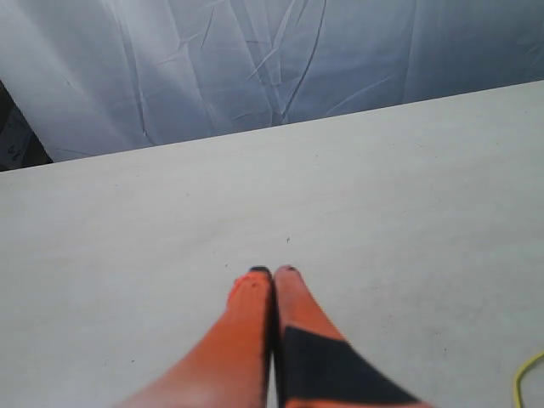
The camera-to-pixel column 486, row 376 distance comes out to 41 cm.
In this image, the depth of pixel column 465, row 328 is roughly 44 cm.
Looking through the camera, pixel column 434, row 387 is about 40 cm away.
